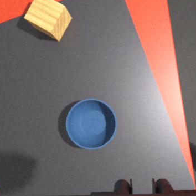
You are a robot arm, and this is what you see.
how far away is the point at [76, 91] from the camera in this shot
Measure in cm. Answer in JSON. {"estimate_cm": 45.0}
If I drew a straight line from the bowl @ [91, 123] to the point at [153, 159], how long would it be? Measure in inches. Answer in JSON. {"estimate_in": 5.6}
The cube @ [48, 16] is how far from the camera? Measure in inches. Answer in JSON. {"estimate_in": 16.0}
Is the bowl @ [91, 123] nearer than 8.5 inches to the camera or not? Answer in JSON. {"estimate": false}
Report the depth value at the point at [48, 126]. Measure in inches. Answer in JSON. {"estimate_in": 17.9}
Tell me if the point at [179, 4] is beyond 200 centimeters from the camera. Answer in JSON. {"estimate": false}
